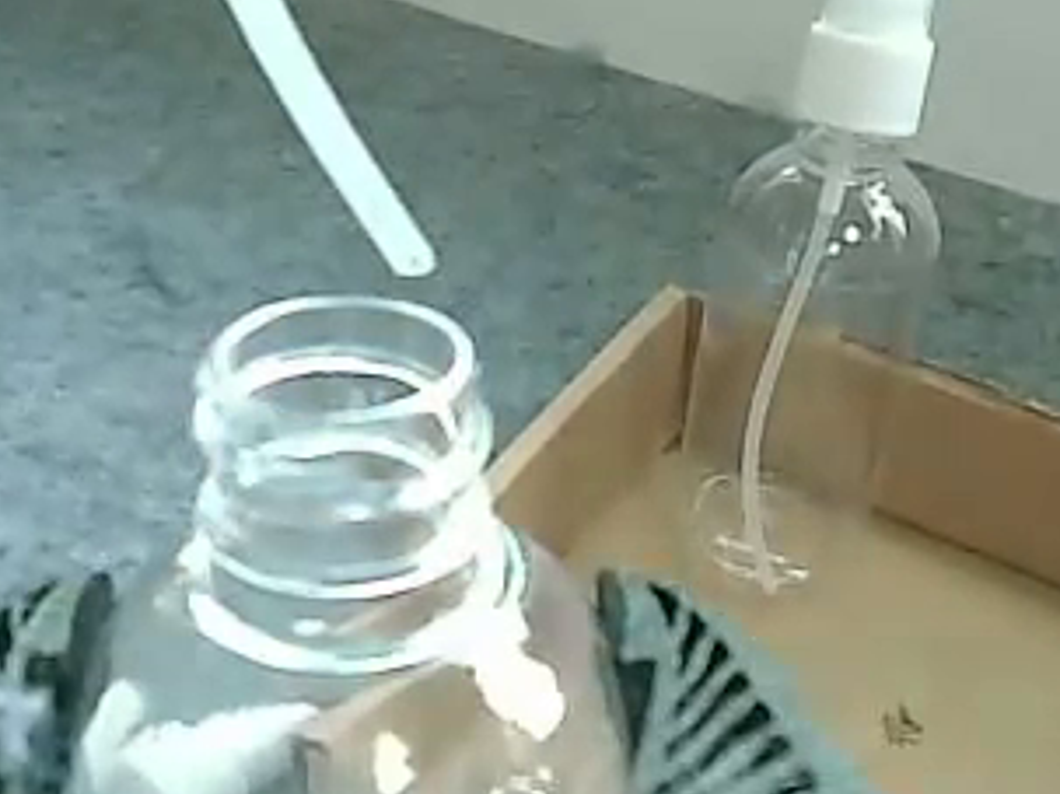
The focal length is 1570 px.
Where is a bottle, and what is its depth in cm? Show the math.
Pixel: (827, 250)
Endpoints: (727, 211), (933, 267)
Size in the image = sqrt((933 - 727)^2 + (267 - 211)^2) = 213 px
Physical size ≈ 4.0 cm
Distance from the camera = focal length * physical size / size in the image = 1570 * 4.0 / 213 = 29.5 cm
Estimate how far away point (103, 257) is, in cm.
43.3
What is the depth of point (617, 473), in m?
0.354
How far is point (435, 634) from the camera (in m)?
0.104
